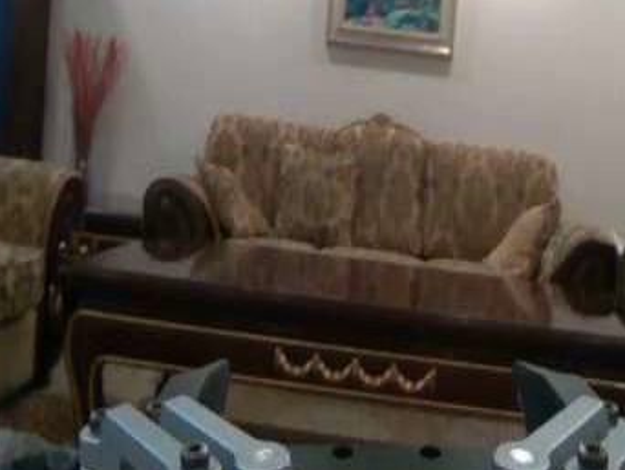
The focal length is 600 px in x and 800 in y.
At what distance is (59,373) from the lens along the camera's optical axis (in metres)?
2.542

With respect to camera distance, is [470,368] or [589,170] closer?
[470,368]

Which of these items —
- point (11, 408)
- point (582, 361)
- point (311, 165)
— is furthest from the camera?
point (311, 165)

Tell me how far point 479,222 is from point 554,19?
113.0cm

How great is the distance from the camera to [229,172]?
3188mm

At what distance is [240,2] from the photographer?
370.1 cm

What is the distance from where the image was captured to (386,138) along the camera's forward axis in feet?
11.270

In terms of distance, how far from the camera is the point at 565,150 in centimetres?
356.8

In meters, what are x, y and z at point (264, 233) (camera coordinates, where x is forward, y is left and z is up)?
(3.158, 0.252, 0.015)

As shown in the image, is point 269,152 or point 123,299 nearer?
point 123,299

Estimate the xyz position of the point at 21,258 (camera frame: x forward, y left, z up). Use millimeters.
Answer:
(2129, 1021, -58)

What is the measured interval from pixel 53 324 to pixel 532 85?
282.5 centimetres

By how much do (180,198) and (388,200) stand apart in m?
1.174

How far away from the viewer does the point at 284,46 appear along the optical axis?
12.114 ft

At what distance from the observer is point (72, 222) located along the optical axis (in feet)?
8.369

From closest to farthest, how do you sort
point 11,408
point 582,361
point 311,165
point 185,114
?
point 582,361, point 11,408, point 311,165, point 185,114

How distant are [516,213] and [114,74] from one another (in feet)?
8.312

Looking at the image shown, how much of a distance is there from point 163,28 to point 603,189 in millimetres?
2863

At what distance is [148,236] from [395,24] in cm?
179.0

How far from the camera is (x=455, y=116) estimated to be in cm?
361.9

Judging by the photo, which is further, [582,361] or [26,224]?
[26,224]

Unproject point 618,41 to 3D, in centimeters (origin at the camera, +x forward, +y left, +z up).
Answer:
(350.7, -189.7, 90.1)

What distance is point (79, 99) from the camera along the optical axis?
3.636 m
